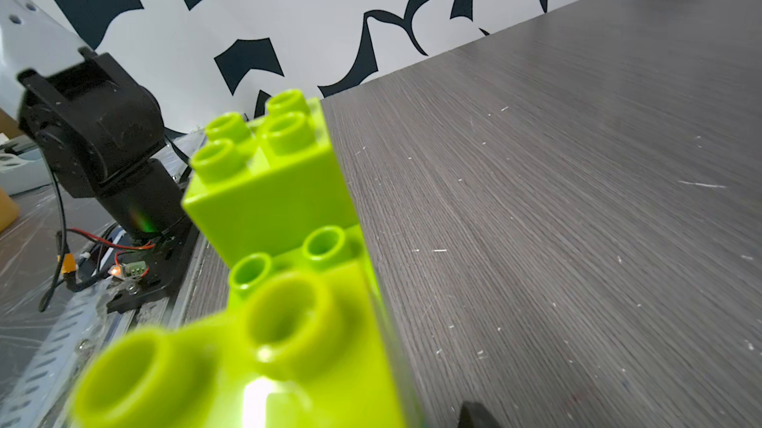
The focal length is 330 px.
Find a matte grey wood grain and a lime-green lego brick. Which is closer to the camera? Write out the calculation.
Matte grey wood grain: at (611, 298), depth ≈ 17.9 cm
Lime-green lego brick: at (268, 189), depth ≈ 6.7 cm
Comparison: 6.7 < 17.9
Closer to the camera: lime-green lego brick
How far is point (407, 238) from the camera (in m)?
0.257
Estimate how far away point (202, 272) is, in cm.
29.7
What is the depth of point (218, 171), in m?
0.067
